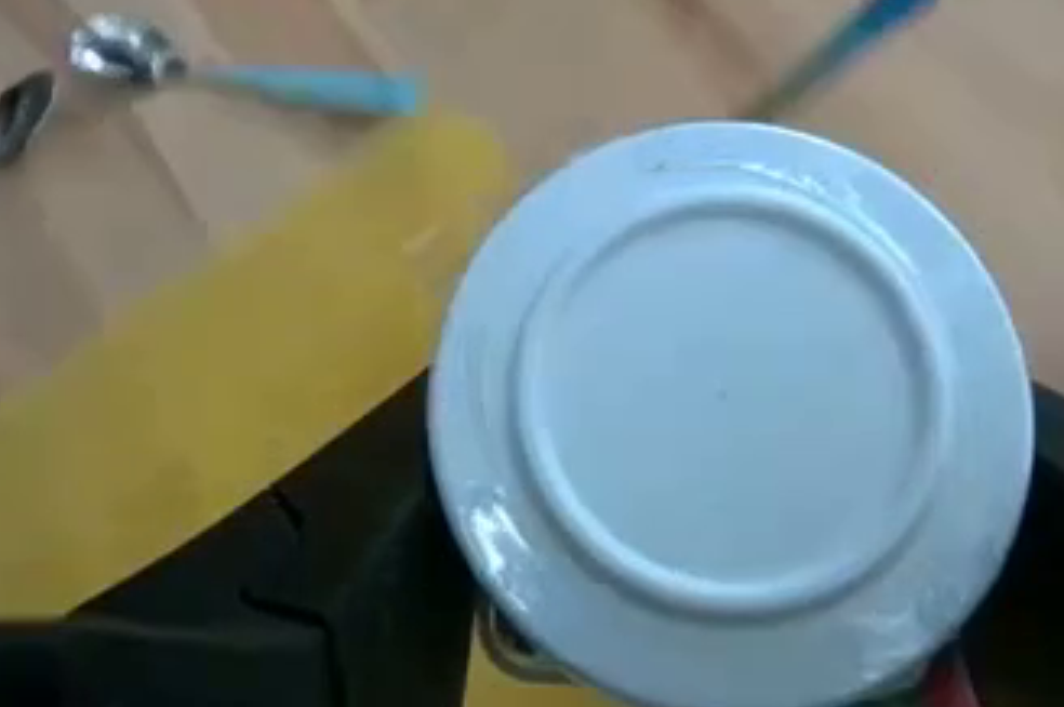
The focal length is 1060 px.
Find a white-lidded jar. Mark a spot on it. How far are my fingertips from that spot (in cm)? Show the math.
Where the fingertips would meet: pixel (720, 408), depth ≈ 10.9 cm
White-lidded jar: pixel (728, 419), depth ≈ 7.6 cm
Ahead = object depth - fingertip depth = 7.6 - 10.9 = -3.3 cm
Right of the fingertips ≈ -0.3 cm
Down from the fingertips ≈ -0.5 cm
Straight-line distance = √(ahead² + right² + down²) = √((-3.3)² + (-0.3)² + (-0.5)²) = 3.4 cm
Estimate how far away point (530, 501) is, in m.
0.076
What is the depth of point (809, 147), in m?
0.085
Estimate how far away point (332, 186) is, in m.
0.323
